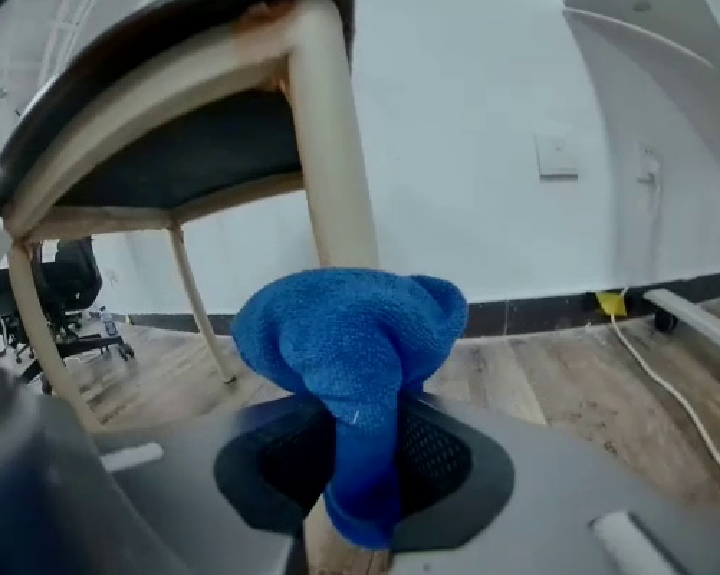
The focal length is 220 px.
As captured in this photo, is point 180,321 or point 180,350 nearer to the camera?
point 180,350

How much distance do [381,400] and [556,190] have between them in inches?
19.57

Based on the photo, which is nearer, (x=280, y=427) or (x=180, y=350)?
(x=280, y=427)

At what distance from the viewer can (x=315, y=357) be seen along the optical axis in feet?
0.26

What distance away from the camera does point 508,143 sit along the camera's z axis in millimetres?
316

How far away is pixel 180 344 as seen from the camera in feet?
2.39

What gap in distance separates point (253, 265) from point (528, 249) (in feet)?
2.22

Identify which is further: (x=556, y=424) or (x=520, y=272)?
(x=520, y=272)

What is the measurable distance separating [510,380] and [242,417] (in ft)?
1.29

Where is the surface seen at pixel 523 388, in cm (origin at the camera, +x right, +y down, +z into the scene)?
(26.0, 16.3, 27.6)

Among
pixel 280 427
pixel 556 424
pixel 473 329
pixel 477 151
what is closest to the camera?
pixel 280 427

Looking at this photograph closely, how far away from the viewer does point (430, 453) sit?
6.9cm

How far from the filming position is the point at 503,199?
353 mm

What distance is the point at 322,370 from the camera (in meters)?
0.08

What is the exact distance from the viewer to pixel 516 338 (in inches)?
15.91

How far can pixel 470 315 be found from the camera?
0.43m

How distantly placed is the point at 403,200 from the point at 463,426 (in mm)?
421

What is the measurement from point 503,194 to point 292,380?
0.46 meters

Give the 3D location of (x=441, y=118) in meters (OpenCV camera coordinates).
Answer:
(0.155, -0.329, 0.342)

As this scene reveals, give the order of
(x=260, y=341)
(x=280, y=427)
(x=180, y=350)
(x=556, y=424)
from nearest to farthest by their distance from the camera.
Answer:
(x=280, y=427) < (x=260, y=341) < (x=556, y=424) < (x=180, y=350)

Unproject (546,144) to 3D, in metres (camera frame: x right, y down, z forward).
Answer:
(0.356, -0.278, 0.289)

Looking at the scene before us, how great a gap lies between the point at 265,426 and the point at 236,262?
2.149ft

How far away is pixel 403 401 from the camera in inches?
3.40
